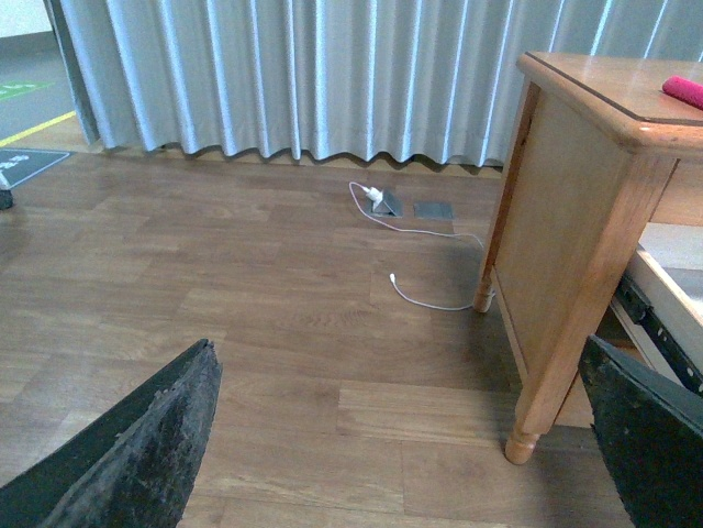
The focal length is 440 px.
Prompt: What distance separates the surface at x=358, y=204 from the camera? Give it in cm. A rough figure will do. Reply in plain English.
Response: Relative to the camera, the surface at x=358, y=204 sits at a depth of 146 cm.

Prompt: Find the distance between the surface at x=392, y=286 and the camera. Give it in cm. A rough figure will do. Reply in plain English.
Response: From the lens, the surface at x=392, y=286 is about 107 cm away.

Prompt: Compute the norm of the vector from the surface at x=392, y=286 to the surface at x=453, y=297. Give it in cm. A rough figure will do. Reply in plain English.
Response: The distance separating the surface at x=392, y=286 and the surface at x=453, y=297 is roughly 15 cm.

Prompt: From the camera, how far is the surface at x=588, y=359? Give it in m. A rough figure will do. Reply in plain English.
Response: In camera coordinates, the surface at x=588, y=359 has a depth of 0.10 m.

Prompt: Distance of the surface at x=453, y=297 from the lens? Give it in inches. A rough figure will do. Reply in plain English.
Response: Seen from the camera, the surface at x=453, y=297 lies at a depth of 41 in.

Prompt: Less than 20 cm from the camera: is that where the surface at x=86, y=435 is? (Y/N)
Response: Y

